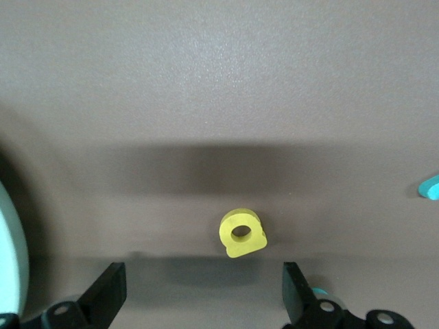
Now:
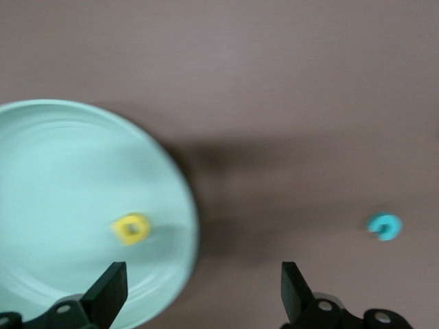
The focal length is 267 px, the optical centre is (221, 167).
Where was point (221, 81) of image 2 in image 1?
[89, 75]
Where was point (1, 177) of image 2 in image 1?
out of view
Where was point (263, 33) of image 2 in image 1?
[151, 14]
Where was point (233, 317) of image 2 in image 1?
out of view
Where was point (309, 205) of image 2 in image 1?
[205, 266]
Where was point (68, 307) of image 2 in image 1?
on the gripper
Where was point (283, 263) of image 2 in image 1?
on the gripper
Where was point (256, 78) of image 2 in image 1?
[138, 77]
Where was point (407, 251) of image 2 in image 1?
out of view
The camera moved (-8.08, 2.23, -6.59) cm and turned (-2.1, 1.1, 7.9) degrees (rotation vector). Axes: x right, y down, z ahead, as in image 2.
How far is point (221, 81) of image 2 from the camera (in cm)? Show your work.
Match in image 1: (89, 75)
Lens distortion: small
Corrected for the turn = (89, 75) rotated by (2.1, -1.1, -7.9) degrees = (69, 83)
Parallax in x = 69 - 221 = -152 px
Pixels from centre = 69 - 221 = -152 px
Depth = (focal length * move right - pixels from centre * move ahead) / parallax = (267 * (-8.08) - (-152) * (-6.59)) / (-152) = (-2157.36 - 1001.68) / (-152) = -3159.04 / (-152) = 20.8 cm
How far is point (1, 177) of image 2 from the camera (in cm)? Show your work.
Match in image 1: out of view, so can't triangulate
Depth: about 21.1 cm
